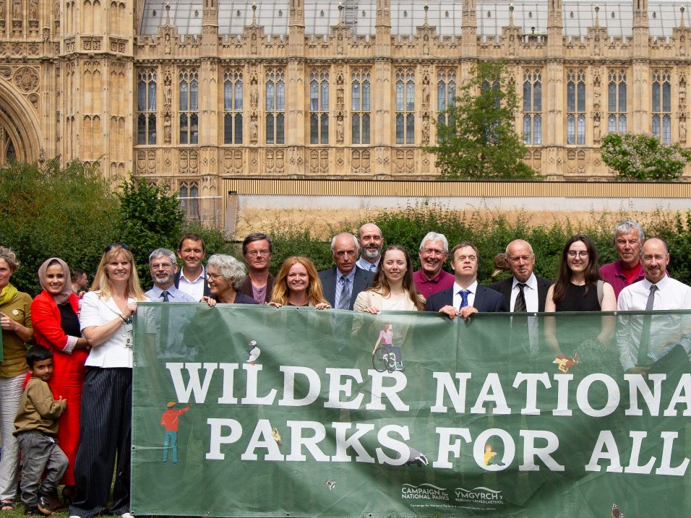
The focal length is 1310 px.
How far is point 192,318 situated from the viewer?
835cm

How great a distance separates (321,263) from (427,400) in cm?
2388

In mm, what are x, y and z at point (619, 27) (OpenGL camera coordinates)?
(11441, 9703, -54228)

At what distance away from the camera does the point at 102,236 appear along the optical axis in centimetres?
3146

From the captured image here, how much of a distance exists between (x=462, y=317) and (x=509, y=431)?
748 millimetres

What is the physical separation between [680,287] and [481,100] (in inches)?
1388

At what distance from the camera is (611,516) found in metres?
7.54

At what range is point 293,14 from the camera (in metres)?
52.5

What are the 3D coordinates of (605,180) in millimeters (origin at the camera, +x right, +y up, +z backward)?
(8651, 2631, -43304)

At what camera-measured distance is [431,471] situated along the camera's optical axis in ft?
26.0

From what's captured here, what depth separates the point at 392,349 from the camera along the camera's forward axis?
810 cm

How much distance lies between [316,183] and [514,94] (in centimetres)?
1287

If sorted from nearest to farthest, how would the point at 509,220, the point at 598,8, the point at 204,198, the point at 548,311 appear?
the point at 548,311, the point at 509,220, the point at 204,198, the point at 598,8

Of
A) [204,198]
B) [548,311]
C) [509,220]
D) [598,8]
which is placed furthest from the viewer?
[598,8]

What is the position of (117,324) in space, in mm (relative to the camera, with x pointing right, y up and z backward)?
(-1429, -414, -8433)

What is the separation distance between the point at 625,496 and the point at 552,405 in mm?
682

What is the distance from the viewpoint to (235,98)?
5237cm

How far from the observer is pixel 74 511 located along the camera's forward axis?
8340 millimetres

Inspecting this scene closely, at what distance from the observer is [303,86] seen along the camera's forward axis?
5195cm

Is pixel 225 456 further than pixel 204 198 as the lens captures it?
No

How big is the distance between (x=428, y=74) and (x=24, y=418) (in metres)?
44.3

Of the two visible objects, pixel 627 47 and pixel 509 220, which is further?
pixel 627 47

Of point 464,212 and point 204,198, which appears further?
point 204,198
